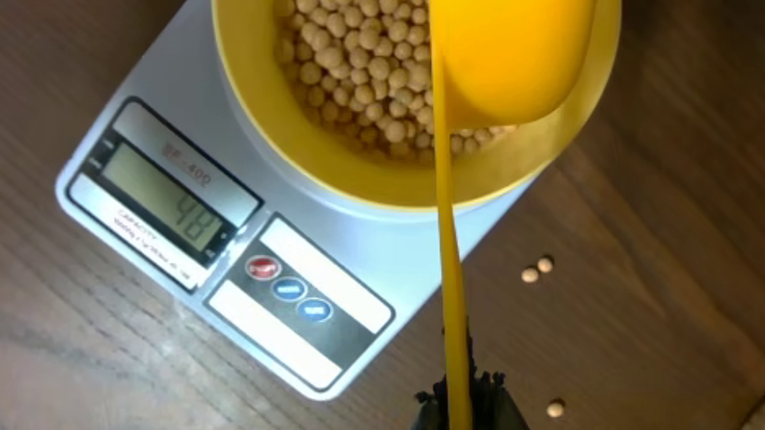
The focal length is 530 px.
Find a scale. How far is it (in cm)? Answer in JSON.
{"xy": [304, 268], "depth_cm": 22.8}
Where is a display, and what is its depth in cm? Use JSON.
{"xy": [159, 195], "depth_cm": 22.1}
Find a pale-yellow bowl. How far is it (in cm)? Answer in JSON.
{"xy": [388, 185], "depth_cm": 17.4}
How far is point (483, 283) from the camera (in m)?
0.255
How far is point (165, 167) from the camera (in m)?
0.219
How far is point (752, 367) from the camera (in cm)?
27.0
